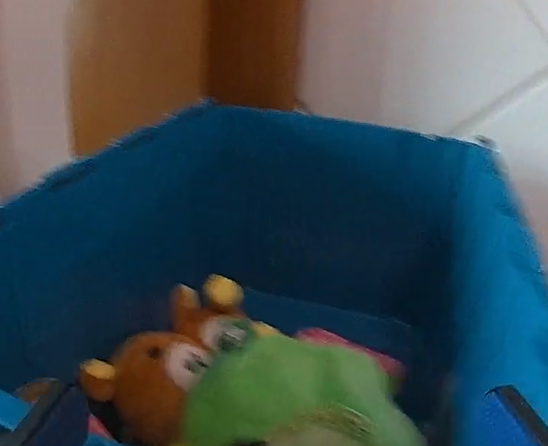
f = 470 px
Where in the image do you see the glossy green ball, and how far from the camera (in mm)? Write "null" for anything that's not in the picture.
null
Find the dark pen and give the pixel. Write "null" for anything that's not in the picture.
null
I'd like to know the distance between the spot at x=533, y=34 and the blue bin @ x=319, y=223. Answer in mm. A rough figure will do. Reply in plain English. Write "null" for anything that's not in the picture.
About 435 millimeters.
